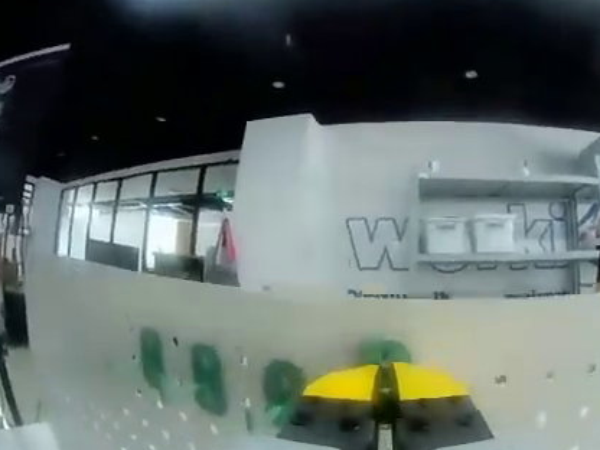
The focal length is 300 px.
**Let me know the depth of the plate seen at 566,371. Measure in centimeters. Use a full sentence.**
Looking through the camera, the plate seen at 566,371 is about 8.9 centimeters away.

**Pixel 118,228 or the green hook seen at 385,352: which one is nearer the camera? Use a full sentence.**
Between pixel 118,228 and the green hook seen at 385,352, the lens is nearest to the green hook seen at 385,352.

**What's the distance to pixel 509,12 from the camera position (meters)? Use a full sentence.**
Pixel 509,12 is at a depth of 1.246 meters.

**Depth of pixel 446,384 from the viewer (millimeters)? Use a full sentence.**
The camera sees pixel 446,384 at a depth of 80 millimeters.

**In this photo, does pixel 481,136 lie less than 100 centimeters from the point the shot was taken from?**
No.

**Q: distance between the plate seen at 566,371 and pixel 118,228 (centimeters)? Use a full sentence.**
The actual distance between the plate seen at 566,371 and pixel 118,228 is close to 564.2 centimeters.

